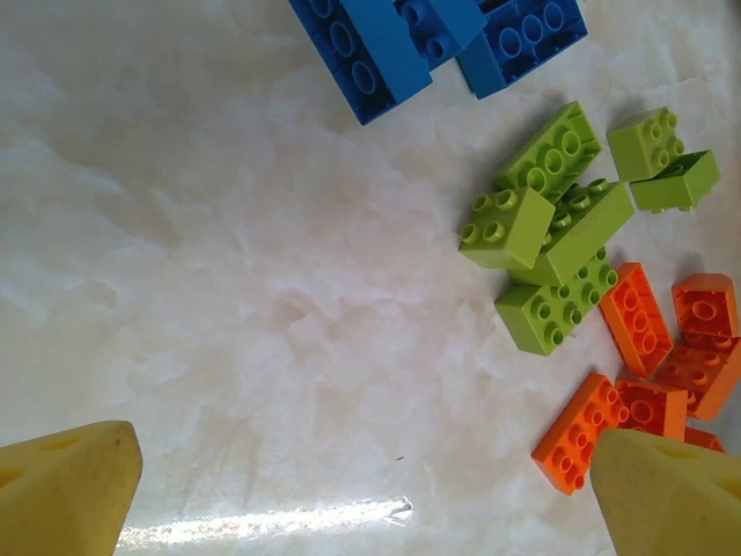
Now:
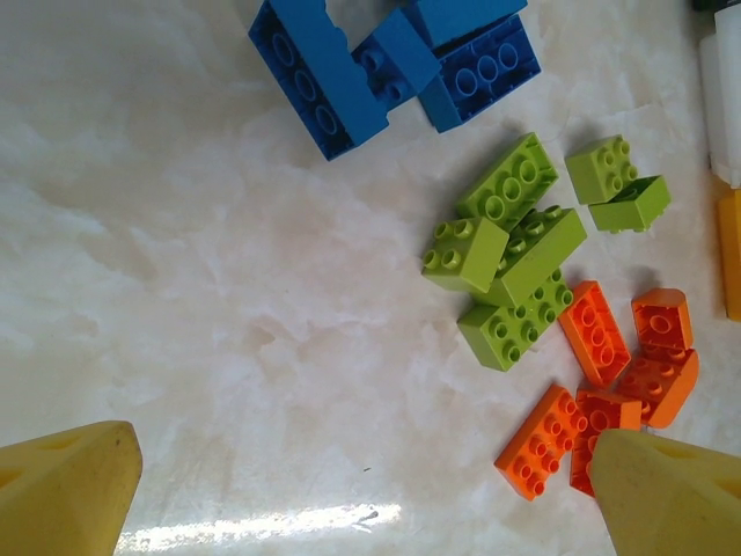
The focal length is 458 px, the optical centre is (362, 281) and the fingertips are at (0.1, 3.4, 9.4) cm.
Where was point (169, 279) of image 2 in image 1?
[194, 247]
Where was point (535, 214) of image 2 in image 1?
[578, 189]
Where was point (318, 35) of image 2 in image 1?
out of view
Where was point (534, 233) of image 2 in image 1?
[579, 207]
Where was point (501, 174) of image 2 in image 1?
[543, 145]
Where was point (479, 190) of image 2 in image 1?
[520, 161]
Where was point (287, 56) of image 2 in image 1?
[323, 7]
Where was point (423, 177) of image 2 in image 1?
[460, 147]
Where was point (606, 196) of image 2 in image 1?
[651, 172]
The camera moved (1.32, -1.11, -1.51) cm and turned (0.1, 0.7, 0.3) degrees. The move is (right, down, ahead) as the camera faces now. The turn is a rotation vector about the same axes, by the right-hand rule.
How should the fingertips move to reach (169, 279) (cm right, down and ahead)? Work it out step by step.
Match in image 1: (194, 247)
Lens distortion: small
With the camera's turn undone = (194, 247) rotated by (-0.1, -0.7, -0.3) degrees = (187, 249)
Disparity in y = 249 - 279 = -30 px
Pixels from centre = 249 - 281 = -32 px
Depth = (focal length * move down - pixels from centre * move ahead) / disparity = (458 * (-1.11) - (-32) * (-1.51)) / (-30) = (-508.38 - 48.32) / (-30) = -556.7 / (-30) = 18.6 cm
Right of the camera = (x - centre x) * depth / focal length = (169 - 362) * 18.6 / 458 = -7.8 cm
Down from the camera = (y - centre y) * depth / focal length = (279 - 281) * 18.6 / 458 = -0.1 cm
Offset = (right, down, depth) - fingertips = (-7.8, -0.1, 18.6) - (0.1, 3.4, 9.4) = (-7.9, -3.5, 9.2) cm
Between the fingers? no
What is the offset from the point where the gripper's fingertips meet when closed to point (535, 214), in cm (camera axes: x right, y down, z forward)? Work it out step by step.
Match in image 1: (578, 189)
Lens distortion: small
With the camera's turn undone = (578, 189) rotated by (-0.1, -0.7, -0.3) degrees = (571, 189)
Disparity in x = 571 - 535 = 36 px
Pixels from centre = 571 - 362 = 209 px
Depth = (focal length * move right - pixels from centre * move ahead) / disparity = (458 * 1.32 - 209 * (-1.51)) / 36 = (604.56 - (-315.59)) / 36 = 920.15 / 36 = 25.6 cm
Right of the camera = (x - centre x) * depth / focal length = (535 - 362) * 25.6 / 458 = 9.7 cm
Down from the camera = (y - centre y) * depth / focal length = (214 - 281) * 25.6 / 458 = -3.7 cm
Offset = (right, down, depth) - fingertips = (9.7, -3.7, 25.6) - (0.1, 3.4, 9.4) = (9.6, -7.1, 16.2) cm
Between the fingers? no
